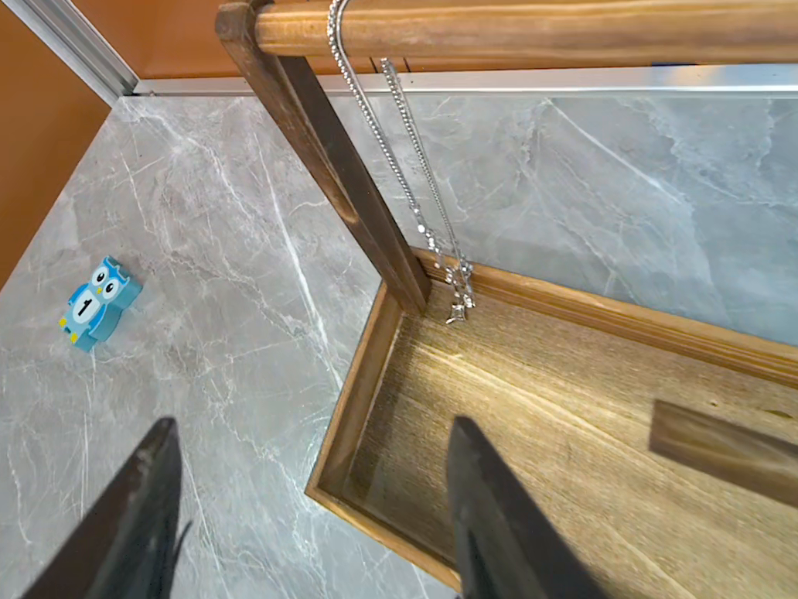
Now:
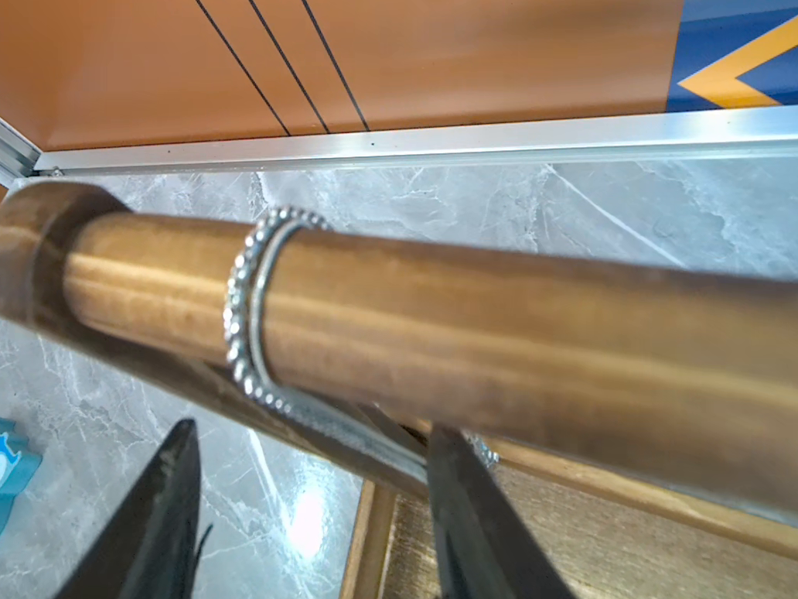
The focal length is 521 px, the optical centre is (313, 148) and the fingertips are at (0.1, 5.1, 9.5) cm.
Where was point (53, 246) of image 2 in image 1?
[252, 9]
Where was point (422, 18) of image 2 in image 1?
out of view
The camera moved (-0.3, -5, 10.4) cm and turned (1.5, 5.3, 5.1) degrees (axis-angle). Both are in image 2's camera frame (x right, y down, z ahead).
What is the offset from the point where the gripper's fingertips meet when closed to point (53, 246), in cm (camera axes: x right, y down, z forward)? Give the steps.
Same point in image 1: (252, 9)
Lens distortion: small, but non-square pixels can throw off triangulation
Depth ~ 7.5 cm
Right of the camera = (x - centre x) * depth / focal length = (53 - 313) * 7.5 / 521 = -3.7 cm
Down from the camera = (y - centre y) * depth / focal length = (246 - 148) * 7.5 / 521 = 1.4 cm
From the fingertips = (right, down, depth) - fingertips = (-3.7, 1.4, 7.5) - (0.1, 5.1, 9.5) = (-3.8, -3.7, -2.0) cm
If I closed now, would that point be between the fingertips? no
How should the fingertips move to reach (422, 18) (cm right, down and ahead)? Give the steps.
Same point in image 1: out of view, so can't triangulate
Depth ~ 32.1 cm
Right of the camera ~ 6.7 cm
Down from the camera ~ -7.5 cm
From the fingertips = (right, down, depth) - fingertips = (6.7, -7.5, 32.1) - (0.1, 5.1, 9.5) = (6.6, -12.6, 22.6) cm
If I closed now, would that point be between the fingertips? no
